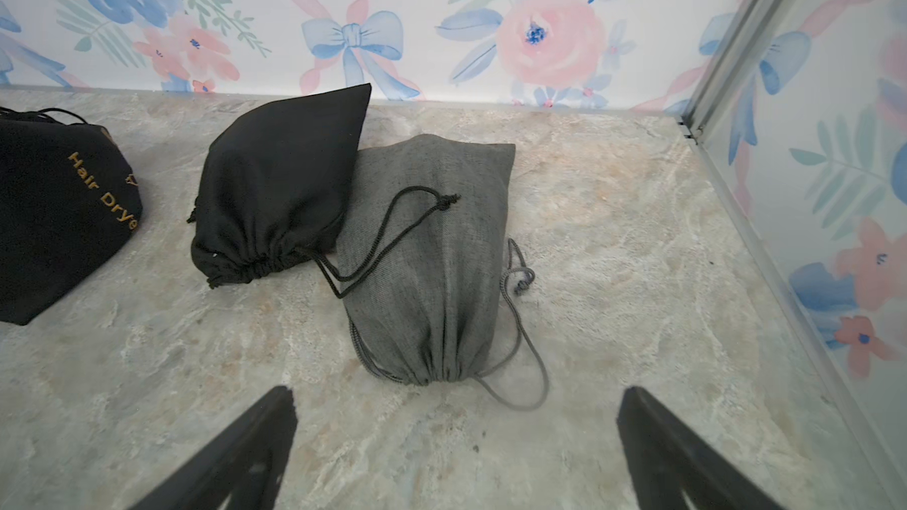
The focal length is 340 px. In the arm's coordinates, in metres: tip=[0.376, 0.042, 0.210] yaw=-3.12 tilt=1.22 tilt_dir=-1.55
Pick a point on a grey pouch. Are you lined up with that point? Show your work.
Grey pouch: pixel (433, 266)
Where the gripper would land if it went straight down: (461, 495)
Error right in the picture ≈ -0.026 m
Error up in the picture ≈ 0.135 m
Picture right, in the arm's axes = (cos(yaw), sin(yaw)) = (cos(-3.12), sin(-3.12)) = (-1.000, -0.022)
Picture up, in the arm's axes = (-sin(yaw), cos(yaw)) = (0.022, -1.000)
Move = error right × picture right + error up × picture up = -0.026 × (-1.000, -0.022) + 0.135 × (0.022, -1.000) = (0.029, -0.134) m
Target = tip + move = (0.376, 0.042) + (0.029, -0.134) = (0.405, -0.092) m
Length of the move = √(0.029² + (-0.134)²) = 0.137 m
Lined up (within 0.02 m)? 0.137 ≥ 0.02, so no
